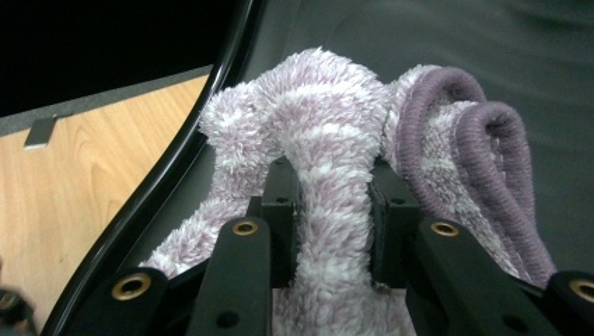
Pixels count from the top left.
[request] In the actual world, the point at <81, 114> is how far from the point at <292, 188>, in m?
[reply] Around 0.386 metres.
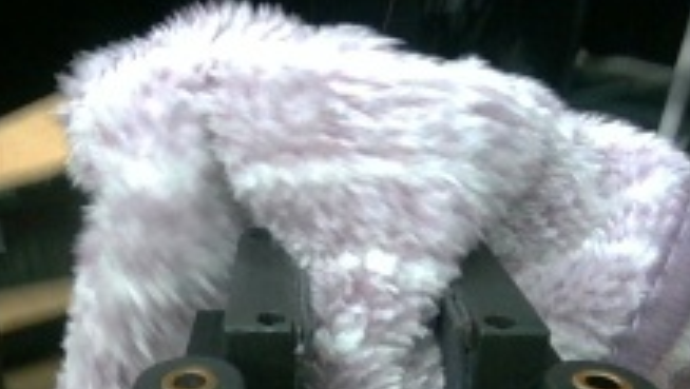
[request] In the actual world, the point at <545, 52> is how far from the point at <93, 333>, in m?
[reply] Around 1.855 metres.
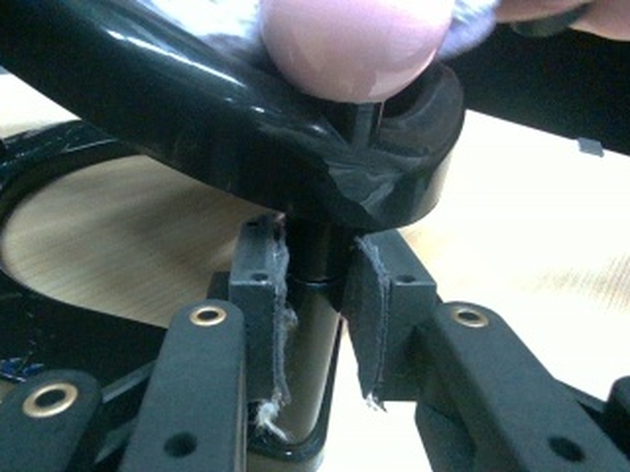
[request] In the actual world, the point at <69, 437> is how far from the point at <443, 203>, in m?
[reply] Around 0.287 metres.
